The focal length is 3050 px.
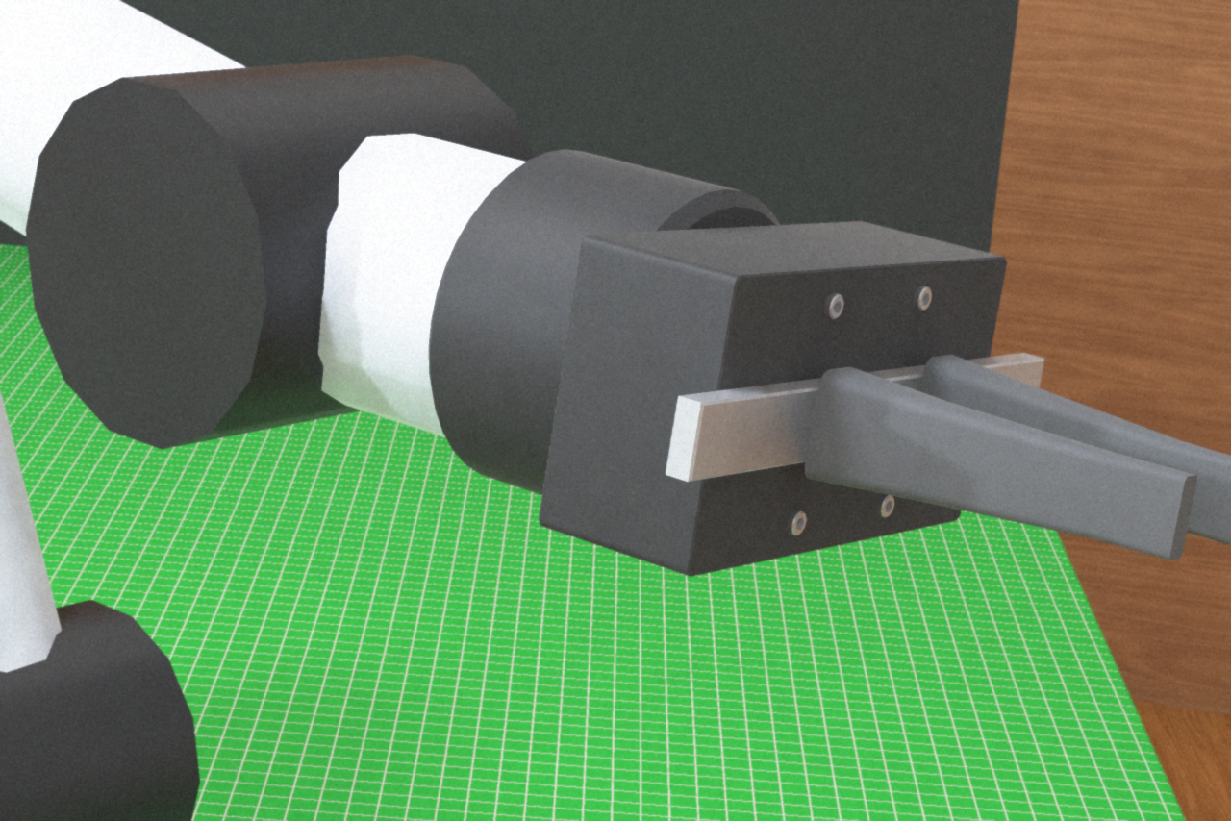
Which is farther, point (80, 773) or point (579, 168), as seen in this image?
point (80, 773)

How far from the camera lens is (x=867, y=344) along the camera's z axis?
0.608 meters

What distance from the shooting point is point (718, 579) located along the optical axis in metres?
1.481

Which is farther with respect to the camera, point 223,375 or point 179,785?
point 179,785

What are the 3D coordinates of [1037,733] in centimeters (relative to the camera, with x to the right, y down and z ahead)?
(18.2, 13.9, 131.1)

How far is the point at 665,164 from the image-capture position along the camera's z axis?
6.667 ft

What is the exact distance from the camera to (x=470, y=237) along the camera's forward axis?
2.054 ft

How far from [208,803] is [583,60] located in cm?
94.2

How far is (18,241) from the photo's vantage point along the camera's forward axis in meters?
2.049

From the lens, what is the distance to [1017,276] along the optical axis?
3308mm

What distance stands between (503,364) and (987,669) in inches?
31.59

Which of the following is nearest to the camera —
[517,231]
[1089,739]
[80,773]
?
[517,231]

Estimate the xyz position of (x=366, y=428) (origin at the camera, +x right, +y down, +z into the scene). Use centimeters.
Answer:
(-13.8, 1.0, 168.8)

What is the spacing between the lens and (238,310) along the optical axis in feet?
2.118

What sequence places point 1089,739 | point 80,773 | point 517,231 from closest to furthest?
point 517,231
point 80,773
point 1089,739

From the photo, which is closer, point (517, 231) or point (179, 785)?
point (517, 231)

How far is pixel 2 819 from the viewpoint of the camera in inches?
31.50

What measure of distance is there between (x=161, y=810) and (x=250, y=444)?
2.634ft

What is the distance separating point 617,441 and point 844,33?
1.457 m

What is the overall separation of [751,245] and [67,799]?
0.306 m

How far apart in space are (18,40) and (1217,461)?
31.5 centimetres

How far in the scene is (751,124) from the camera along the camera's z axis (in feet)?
6.643

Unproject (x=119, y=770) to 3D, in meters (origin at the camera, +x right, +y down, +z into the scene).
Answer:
(-0.135, 0.098, 0.829)
